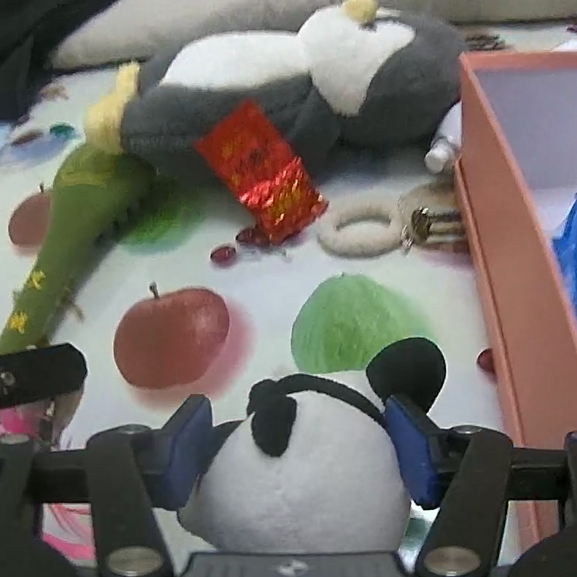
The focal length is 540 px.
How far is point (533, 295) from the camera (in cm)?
21.7
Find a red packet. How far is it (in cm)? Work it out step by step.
Location: (264, 175)
Opposite edges: (222, 121), (305, 227)
Size in the image = sqrt((305 - 222)^2 + (227 - 121)^2) = 135 px
True size ≈ 10.2 cm
Distance from the camera = focal length * true size / size in the image = 540 * 10.2 / 135 = 40.8 cm
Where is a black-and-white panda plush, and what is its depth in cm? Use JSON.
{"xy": [301, 489], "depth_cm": 11.6}
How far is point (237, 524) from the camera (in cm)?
11.6
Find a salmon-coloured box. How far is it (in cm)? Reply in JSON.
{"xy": [505, 277], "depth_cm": 27.0}
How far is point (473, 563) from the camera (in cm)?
5.5
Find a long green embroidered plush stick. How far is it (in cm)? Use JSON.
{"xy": [67, 233], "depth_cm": 39.8}
